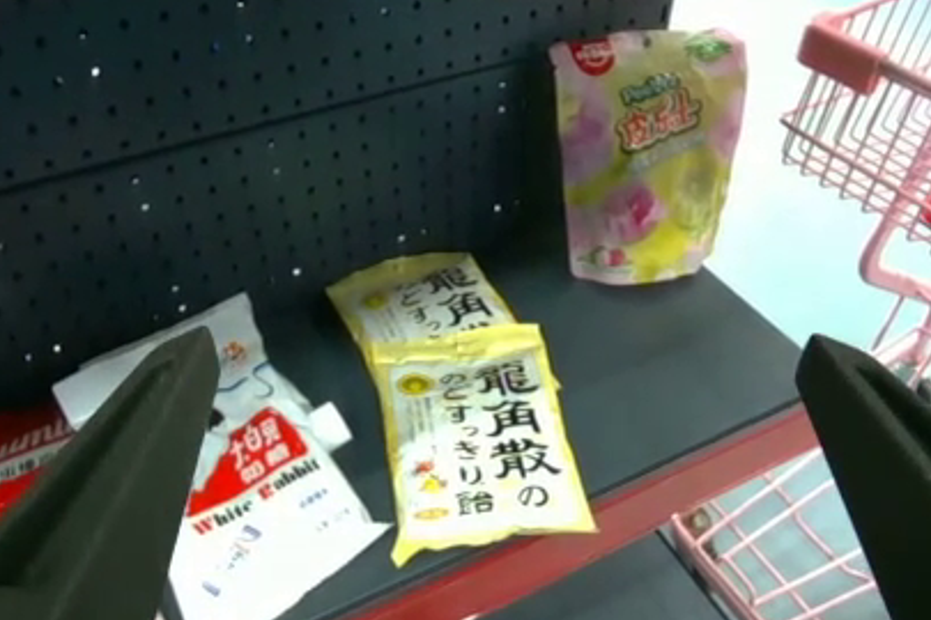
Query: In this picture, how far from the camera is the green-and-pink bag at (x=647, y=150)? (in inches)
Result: The camera is 24.1 inches from the green-and-pink bag at (x=647, y=150).
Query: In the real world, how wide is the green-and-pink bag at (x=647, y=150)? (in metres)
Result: Looks like 0.149 metres.
